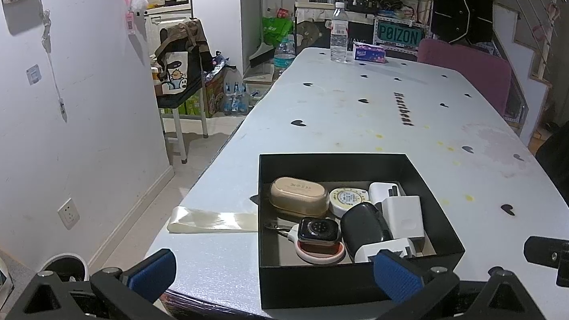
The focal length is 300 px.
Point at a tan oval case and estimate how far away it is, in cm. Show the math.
Position in the image: (299, 196)
Edges: (269, 192), (329, 204)
Size in the image = sqrt((329 - 269)**2 + (204 - 192)**2) = 61 px
Real size ~ 7.2 cm
Depth = focal length * real size / size in the image = 300 * 7.2 / 61 = 35.4 cm
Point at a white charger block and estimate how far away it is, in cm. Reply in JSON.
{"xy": [405, 216], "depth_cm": 32.0}
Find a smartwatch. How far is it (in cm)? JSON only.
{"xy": [318, 230], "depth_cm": 32.7}
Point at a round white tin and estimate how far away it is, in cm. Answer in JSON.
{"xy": [349, 198], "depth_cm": 37.5}
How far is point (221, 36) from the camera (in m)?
2.152
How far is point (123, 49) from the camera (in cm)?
108.2
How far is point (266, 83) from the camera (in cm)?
236.0
